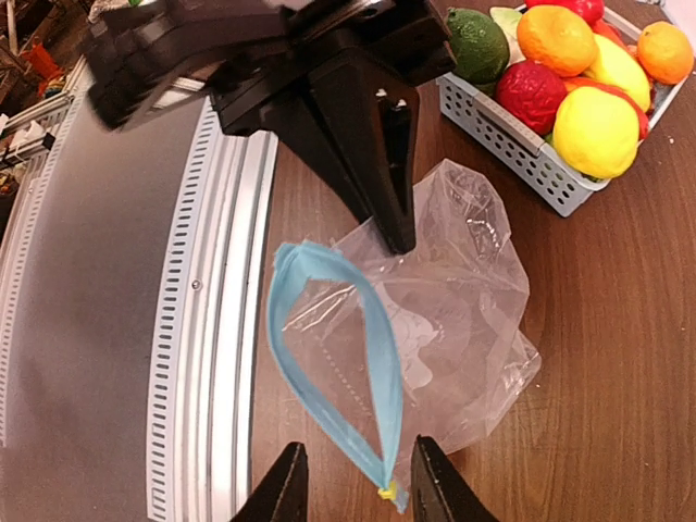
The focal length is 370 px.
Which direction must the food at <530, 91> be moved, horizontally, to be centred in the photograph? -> Left.
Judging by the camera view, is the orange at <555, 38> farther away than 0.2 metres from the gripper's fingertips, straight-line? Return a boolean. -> True
